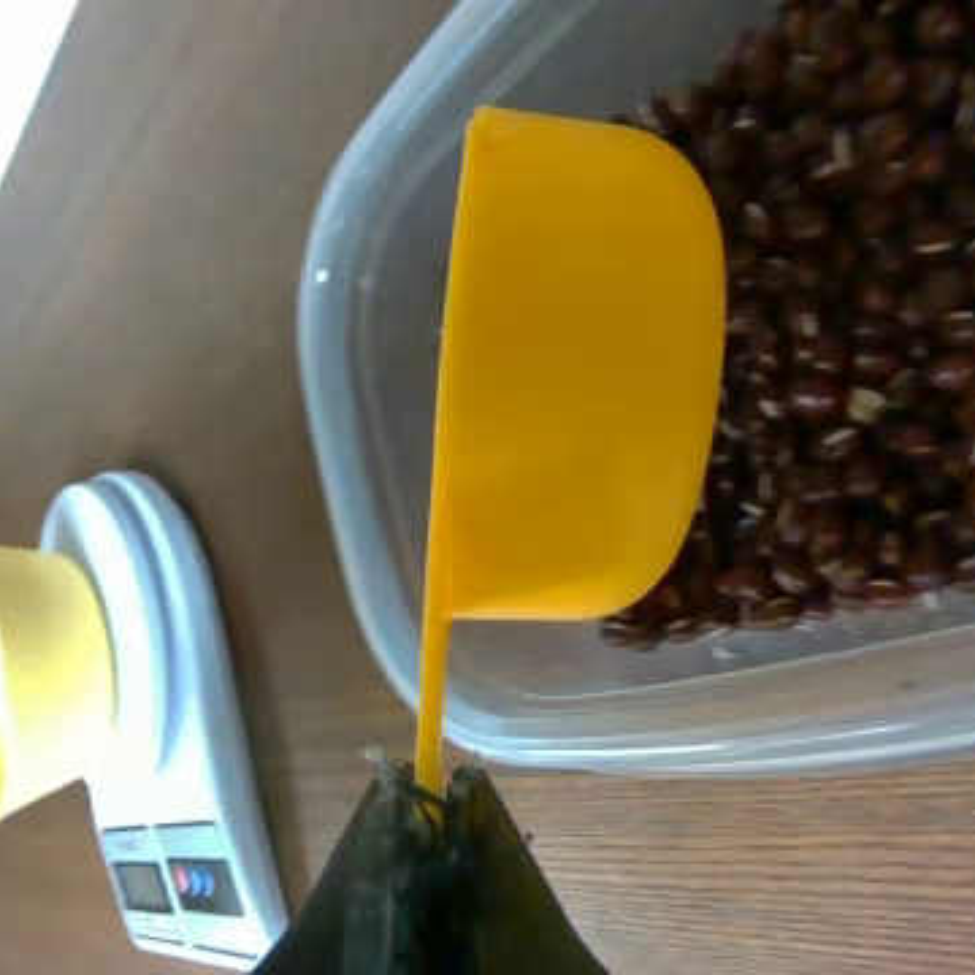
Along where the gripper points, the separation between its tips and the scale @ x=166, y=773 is 213 millimeters.
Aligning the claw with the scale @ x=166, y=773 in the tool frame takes 119 millimeters to the left and 193 millimeters down.
